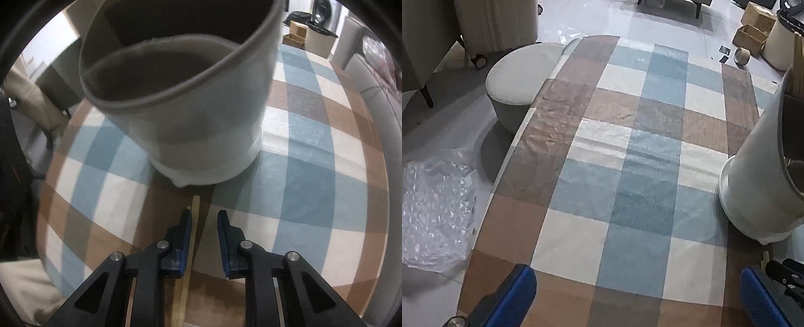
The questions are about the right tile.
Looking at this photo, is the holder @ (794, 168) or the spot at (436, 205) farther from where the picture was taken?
Comparing the spot at (436, 205) and the holder @ (794, 168), the more distant object is the spot at (436, 205).
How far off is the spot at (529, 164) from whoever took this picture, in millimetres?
In this image, the depth of the spot at (529, 164) is roughly 283 millimetres.
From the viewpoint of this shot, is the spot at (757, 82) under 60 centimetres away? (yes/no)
Yes.
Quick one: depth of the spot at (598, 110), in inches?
The spot at (598, 110) appears at a camera distance of 13.1 inches.
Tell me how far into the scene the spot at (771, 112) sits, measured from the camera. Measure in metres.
In this image, the depth of the spot at (771, 112) is roughly 0.178 metres.
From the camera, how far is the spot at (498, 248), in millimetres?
The depth of the spot at (498, 248) is 230 millimetres.
